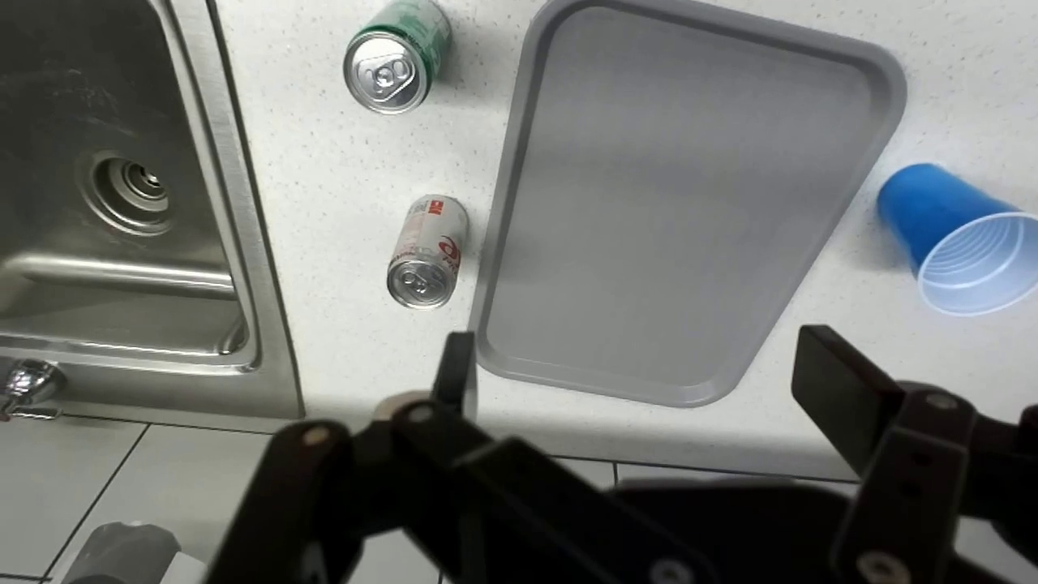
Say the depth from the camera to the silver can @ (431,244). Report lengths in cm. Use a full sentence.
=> The silver can @ (431,244) has a depth from the camera of 48.0 cm.
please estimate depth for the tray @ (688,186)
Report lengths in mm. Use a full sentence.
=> The z-distance from the camera to the tray @ (688,186) is 528 mm.
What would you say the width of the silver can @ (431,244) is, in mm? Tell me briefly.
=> Width-wise, the silver can @ (431,244) comes in at 54 mm.
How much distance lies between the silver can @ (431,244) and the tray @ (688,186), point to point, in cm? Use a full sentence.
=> A straight line from the silver can @ (431,244) to the tray @ (688,186) would be 23.4 cm long.
